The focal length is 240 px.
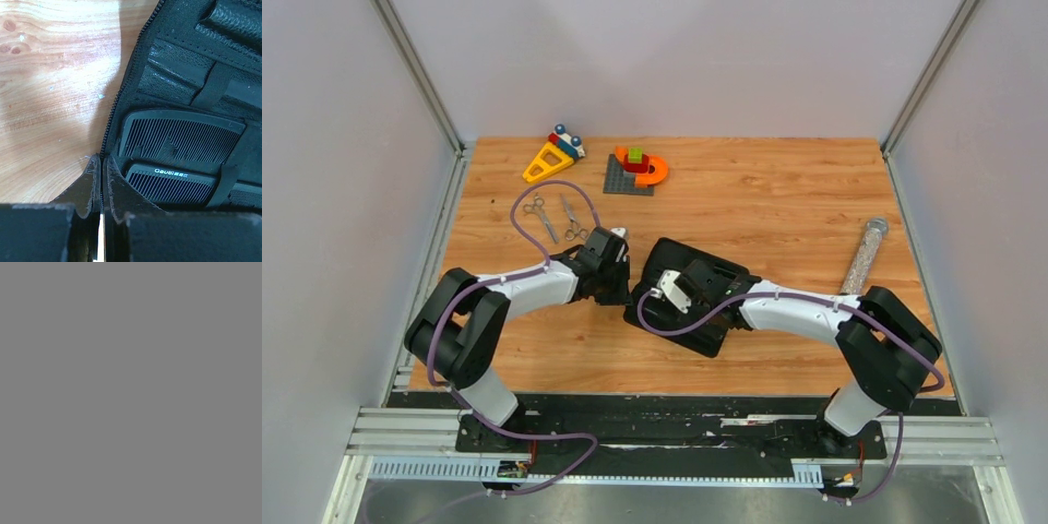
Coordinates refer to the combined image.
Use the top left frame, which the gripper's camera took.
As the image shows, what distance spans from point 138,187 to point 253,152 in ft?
0.328

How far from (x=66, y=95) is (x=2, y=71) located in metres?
0.034

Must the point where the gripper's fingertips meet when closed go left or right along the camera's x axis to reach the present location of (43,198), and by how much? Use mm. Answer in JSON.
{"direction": "left", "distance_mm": 38}

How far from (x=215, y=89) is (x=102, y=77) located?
0.074m

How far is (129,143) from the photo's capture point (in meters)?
0.151

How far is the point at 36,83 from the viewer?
119 millimetres

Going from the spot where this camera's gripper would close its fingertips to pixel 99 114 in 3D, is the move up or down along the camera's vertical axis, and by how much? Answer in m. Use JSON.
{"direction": "up", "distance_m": 0.029}

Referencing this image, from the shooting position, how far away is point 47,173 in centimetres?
14.2

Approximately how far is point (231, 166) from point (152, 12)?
0.131 meters

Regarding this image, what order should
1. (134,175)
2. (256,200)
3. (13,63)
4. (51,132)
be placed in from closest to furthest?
(13,63)
(51,132)
(134,175)
(256,200)

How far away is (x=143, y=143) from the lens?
0.155 metres

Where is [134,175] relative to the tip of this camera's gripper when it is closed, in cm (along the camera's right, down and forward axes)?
(2.1, 1.1, 1.2)

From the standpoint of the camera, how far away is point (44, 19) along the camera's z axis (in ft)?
0.360

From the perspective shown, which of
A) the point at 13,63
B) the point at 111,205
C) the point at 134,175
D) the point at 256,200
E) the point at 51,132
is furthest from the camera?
the point at 256,200

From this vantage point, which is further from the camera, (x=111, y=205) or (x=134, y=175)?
(x=134, y=175)

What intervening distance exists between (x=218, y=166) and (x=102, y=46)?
125 millimetres

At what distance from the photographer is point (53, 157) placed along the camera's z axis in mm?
139

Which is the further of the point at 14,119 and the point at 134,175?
the point at 134,175

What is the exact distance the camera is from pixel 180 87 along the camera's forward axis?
5.84 inches

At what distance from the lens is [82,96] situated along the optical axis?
0.434ft

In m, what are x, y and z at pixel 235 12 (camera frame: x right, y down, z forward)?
(0.052, -0.059, 0.124)

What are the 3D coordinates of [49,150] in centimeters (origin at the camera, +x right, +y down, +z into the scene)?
(-4.9, 1.2, 13.7)

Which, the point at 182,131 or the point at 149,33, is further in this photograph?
the point at 182,131

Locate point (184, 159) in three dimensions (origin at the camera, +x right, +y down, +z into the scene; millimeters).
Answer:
(37, 20, 173)

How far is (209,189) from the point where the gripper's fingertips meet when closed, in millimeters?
96

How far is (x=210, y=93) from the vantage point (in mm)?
157

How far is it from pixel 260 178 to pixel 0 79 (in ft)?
0.712
